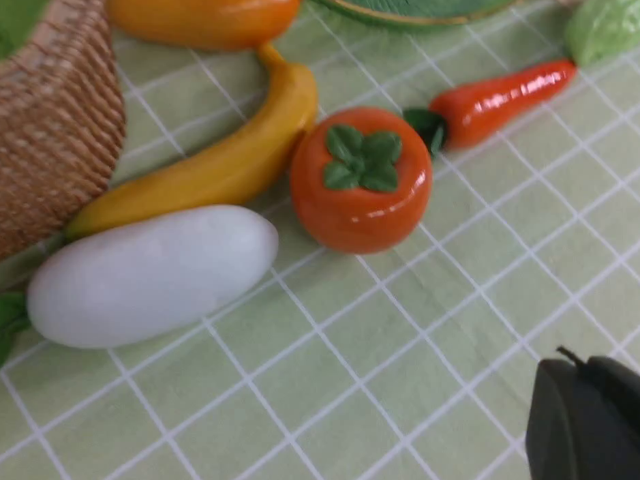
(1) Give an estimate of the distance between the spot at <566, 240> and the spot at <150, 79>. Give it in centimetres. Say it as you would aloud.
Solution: Thirty centimetres.
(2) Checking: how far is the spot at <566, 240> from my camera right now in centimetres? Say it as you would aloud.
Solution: Forty-one centimetres.
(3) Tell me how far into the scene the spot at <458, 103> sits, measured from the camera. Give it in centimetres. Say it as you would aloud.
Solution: Thirty-nine centimetres.
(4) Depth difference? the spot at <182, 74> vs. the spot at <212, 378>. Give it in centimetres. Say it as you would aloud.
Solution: Nine centimetres.
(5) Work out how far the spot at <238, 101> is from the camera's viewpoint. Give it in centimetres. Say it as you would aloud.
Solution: Forty-two centimetres.
